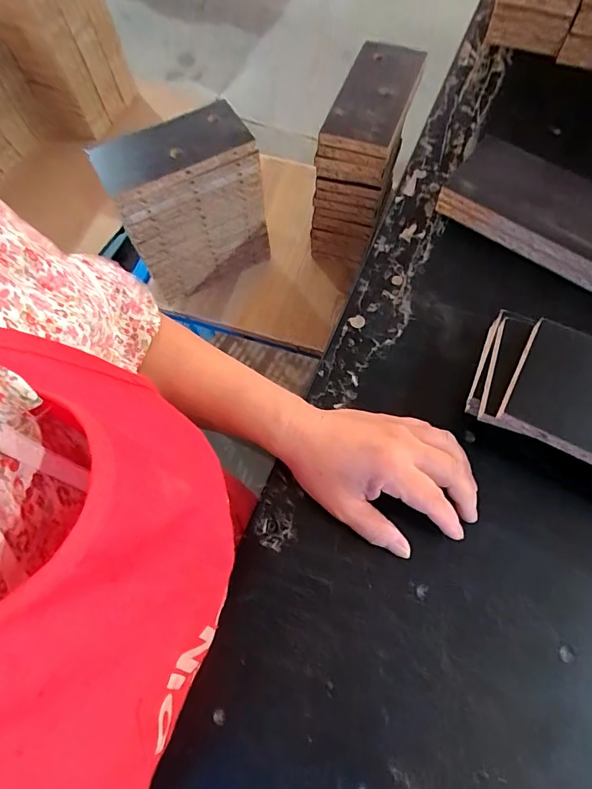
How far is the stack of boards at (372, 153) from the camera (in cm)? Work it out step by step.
Opposite edges: (388, 43), (327, 259)
Physical span ≈ 32.2 cm
Span in the image = √((388 − 327)² + (259 − 43)²) = 224 px
Focal length ≈ 460 px
Depth = focal length × physical span / span in the image = 460 × 32.2 / 224 = 66.1 cm
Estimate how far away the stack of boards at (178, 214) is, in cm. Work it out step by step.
Opposite edges: (158, 123), (229, 274)
Physical span ≈ 23.1 cm
Span in the image = √((229 − 158)² + (274 − 123)²) = 167 px
Depth = focal length × physical span / span in the image = 460 × 23.1 / 167 = 63.6 cm
